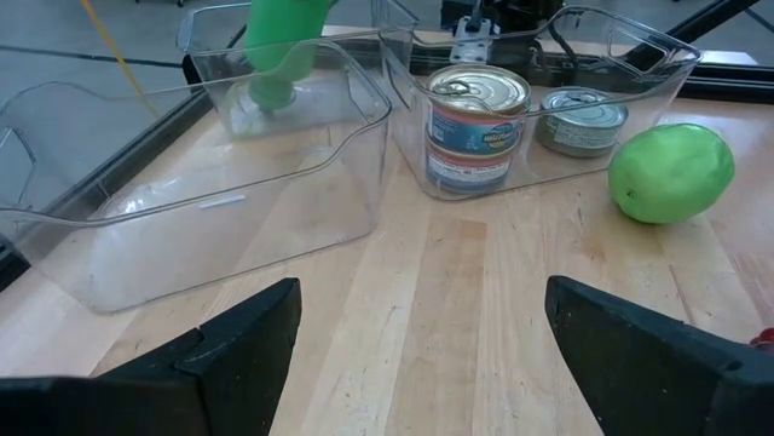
Which way should I jog the tool to line it up with the bottle at column 282, row 35, left or right? -> left
How much higher or lower than the tool line is the bottle at column 282, row 35, as seen by the wrist camera, in mm? Leave out the unit. Positive means down. -> -96
left/right distance from the fingertips to the empty tub at column 182, row 230
Measure in mm. Leave out the unit. Use signs: + is right. -> -140
Along the approach direction, how far must the gripper still advance to reach the empty tub at column 182, row 230, in mm? Leave out the unit. -> 129
If the gripper moves 400 millimetres in the direction it points, is it still short of the bottle at column 282, row 35, or not? Yes or no? -> No.
